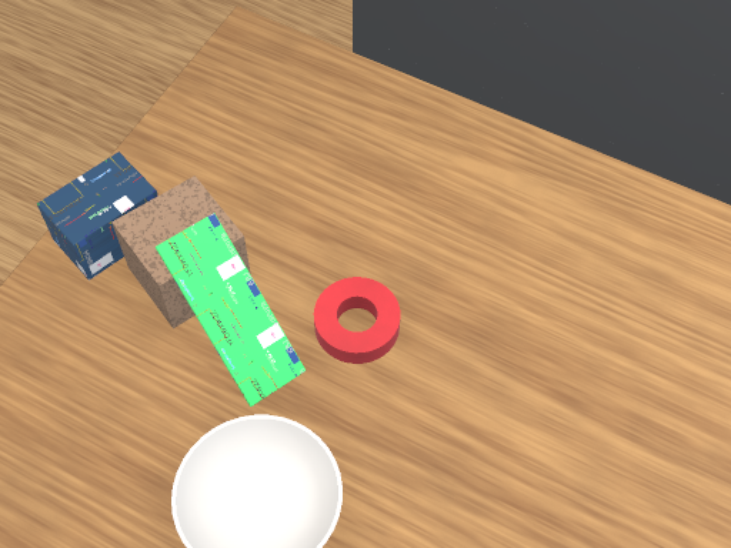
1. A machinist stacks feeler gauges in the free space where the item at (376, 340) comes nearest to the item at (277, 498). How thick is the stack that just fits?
About 0.068 metres.
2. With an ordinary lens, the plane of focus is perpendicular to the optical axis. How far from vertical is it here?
About 59°.
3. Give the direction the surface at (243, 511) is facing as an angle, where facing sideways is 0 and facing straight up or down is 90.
About 90°.
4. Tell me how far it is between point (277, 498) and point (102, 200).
About 0.275 metres.
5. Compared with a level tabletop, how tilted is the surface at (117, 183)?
About 0°.
